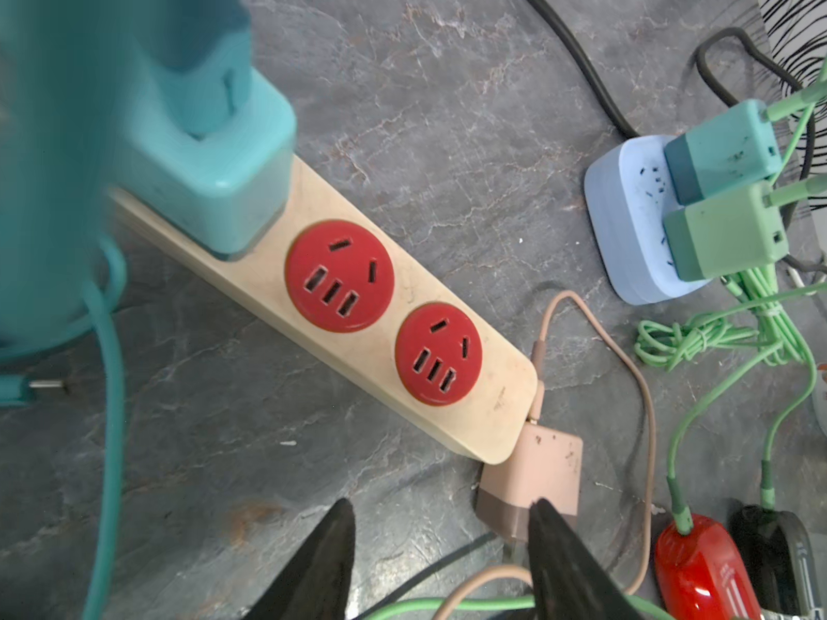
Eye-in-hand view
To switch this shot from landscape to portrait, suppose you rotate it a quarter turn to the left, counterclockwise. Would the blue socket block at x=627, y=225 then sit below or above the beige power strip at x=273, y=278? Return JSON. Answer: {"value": "above"}
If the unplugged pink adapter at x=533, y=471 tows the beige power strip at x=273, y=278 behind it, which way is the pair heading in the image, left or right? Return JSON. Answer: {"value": "right"}
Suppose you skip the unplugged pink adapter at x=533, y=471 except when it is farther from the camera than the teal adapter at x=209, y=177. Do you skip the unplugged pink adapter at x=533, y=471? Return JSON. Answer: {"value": "no"}
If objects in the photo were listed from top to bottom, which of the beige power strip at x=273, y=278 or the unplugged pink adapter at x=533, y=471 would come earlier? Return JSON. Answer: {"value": "the beige power strip"}
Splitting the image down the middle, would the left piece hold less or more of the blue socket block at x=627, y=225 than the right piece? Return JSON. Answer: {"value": "less"}
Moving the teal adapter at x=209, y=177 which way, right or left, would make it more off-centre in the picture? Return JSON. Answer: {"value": "left"}
